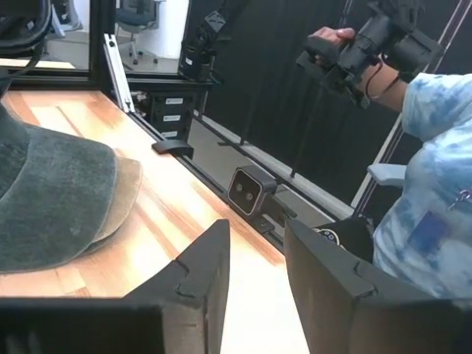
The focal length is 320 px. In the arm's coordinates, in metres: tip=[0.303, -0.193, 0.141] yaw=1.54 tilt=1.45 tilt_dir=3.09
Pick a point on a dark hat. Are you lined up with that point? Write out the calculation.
Dark hat: pixel (17, 183)
Spot straight below the gripper: below the image
Error right in the image ≈ -0.165 m
Error up in the image ≈ 0.126 m
Image right, in the arm's axes = (cos(yaw), sin(yaw)) = (cos(1.54), sin(1.54)) = (0.031, 1.000)
Image up, in the arm's axes = (-sin(yaw), cos(yaw)) = (-1.000, 0.031)
Move = error right * image right + error up * image up = -0.165 * (0.031, 1.000) + 0.126 * (-1.000, 0.031) = (-0.131, -0.161) m
Goal = tip + move = (0.303, -0.193) + (-0.131, -0.161) = (0.172, -0.354) m
Length of the move = sqrt((-0.131)^2 + (-0.161)^2) = 0.208 m
Lined up (within 0.02 m)? 0.208 >= 0.02, so no
